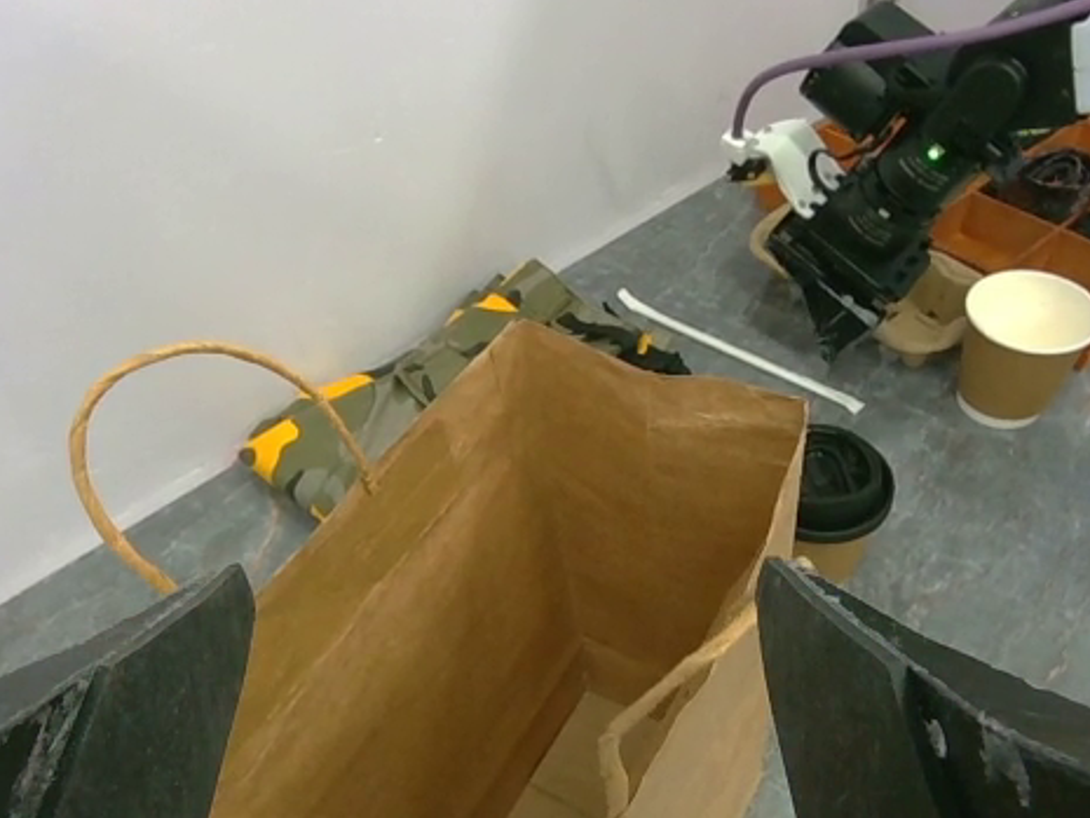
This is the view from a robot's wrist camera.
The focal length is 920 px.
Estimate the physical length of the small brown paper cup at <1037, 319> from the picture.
About 113 millimeters
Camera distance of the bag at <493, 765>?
About 501 millimeters
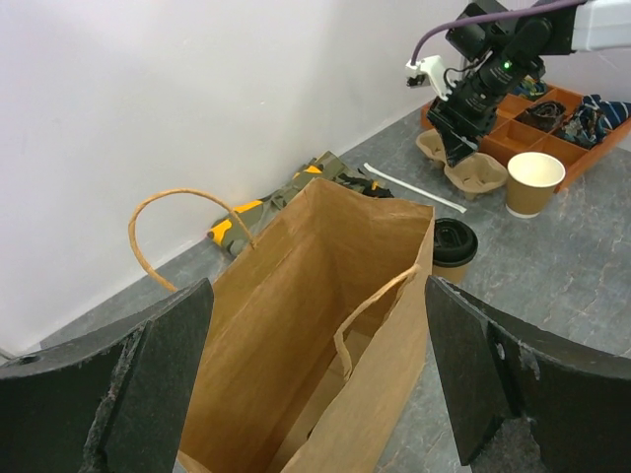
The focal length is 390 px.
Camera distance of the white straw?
About 737 millimeters
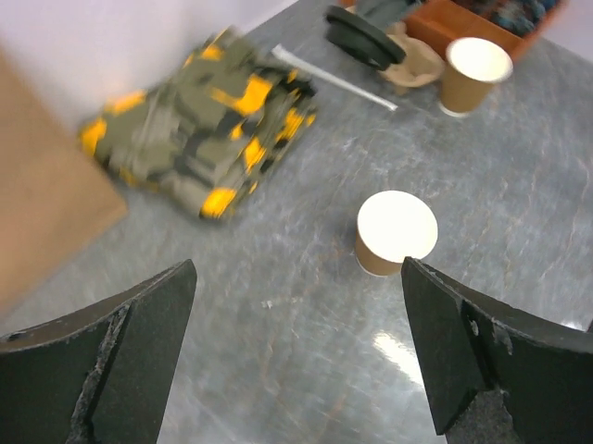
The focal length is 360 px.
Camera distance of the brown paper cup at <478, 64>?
About 527 millimeters
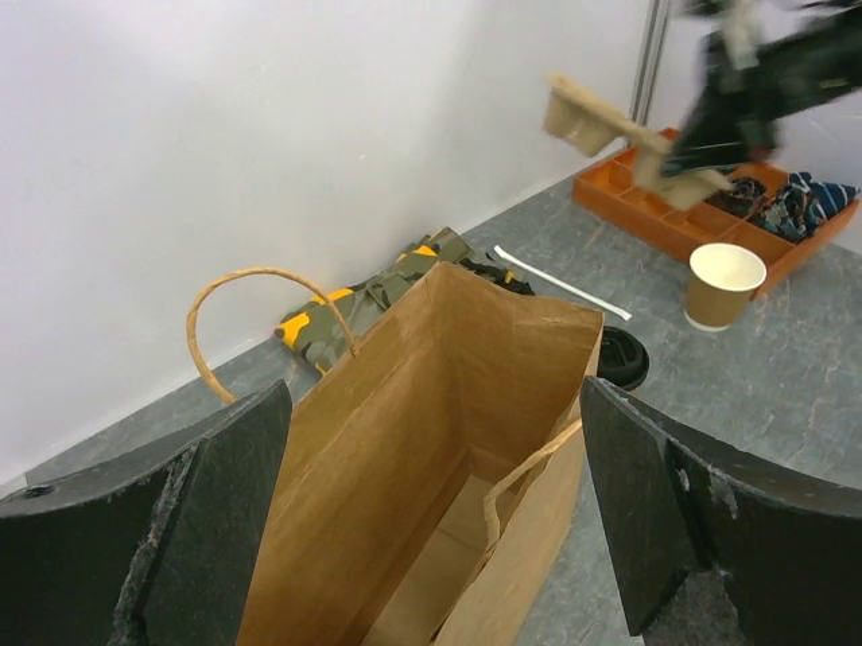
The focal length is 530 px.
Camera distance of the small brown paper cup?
About 662 millimeters
